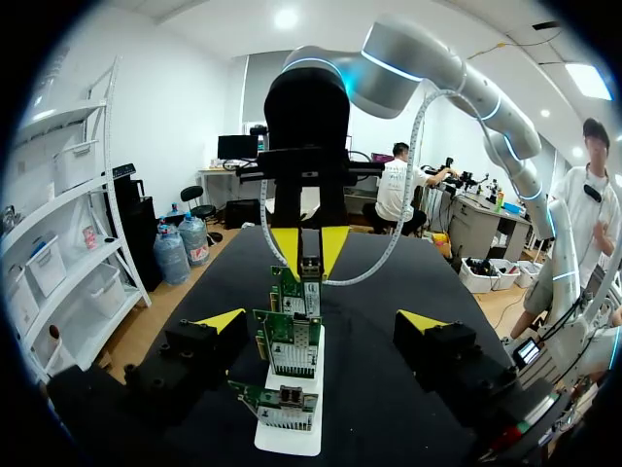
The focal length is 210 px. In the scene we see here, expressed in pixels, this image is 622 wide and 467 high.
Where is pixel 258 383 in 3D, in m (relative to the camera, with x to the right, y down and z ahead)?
(-0.088, 0.206, 0.226)

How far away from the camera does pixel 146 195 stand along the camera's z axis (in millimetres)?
1435

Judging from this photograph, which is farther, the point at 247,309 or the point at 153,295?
the point at 153,295

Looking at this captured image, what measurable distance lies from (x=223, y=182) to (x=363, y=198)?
2.083 m

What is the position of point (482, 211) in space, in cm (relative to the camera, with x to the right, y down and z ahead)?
(149.1, -24.2, 143.4)

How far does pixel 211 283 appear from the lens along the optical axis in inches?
16.13

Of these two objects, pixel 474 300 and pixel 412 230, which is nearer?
pixel 474 300

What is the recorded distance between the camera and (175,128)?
1626 mm

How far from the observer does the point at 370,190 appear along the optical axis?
2.729 metres

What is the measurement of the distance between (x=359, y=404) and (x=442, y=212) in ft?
7.716

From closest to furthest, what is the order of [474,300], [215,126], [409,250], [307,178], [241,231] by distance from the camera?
[307,178], [474,300], [409,250], [241,231], [215,126]

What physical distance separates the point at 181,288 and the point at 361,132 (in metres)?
2.878

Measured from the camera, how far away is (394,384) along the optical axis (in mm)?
231

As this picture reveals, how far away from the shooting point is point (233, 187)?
9.548ft

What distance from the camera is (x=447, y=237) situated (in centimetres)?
161.4

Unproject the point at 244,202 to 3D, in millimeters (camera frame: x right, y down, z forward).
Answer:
(-1024, -474, 2606)

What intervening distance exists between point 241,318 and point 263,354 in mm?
143

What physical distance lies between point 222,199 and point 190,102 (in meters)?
1.572

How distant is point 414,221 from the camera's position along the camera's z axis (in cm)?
197.7

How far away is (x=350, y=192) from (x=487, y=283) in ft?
6.566

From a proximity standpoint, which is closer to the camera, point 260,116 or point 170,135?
point 170,135

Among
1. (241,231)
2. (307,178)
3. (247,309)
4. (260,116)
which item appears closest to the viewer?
(307,178)

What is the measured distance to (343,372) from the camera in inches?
10.11
